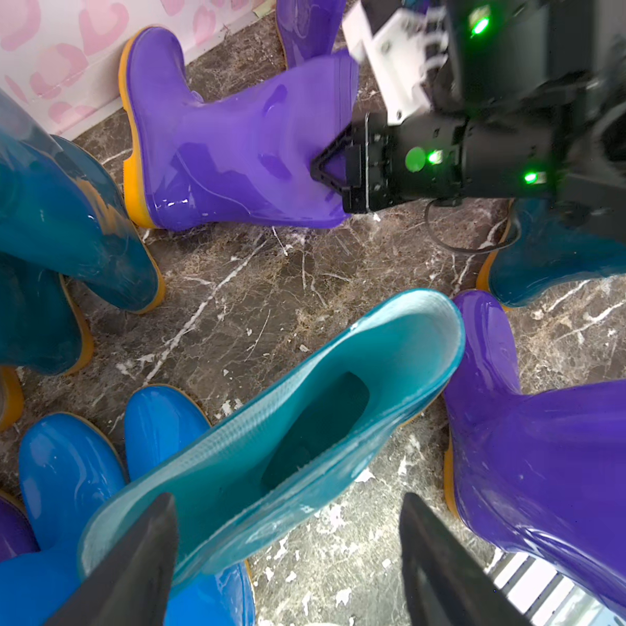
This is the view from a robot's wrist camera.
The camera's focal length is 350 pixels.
Query: Tell me the along-axis distance from the gripper's tips to the purple boot at [219, 161]. Tell me briefly.
Result: Roughly 334 millimeters ahead of the tips.
Query: Measure the sideways offset of the bright blue boot at [164, 418] from the jaws. Tell me briefly.
Result: 122 millimeters to the left or so.
Query: What's the distance to the bright blue boot at [164, 418] from the camera position? Tell me briefly.
Result: 351 millimeters from the camera.
Query: For alignment with the purple boot at [219, 161], how should the TCP move sideways and vertically in the tool frame? Use a full sentence.
Result: The offset is 70 millimeters to the left and 53 millimeters up.
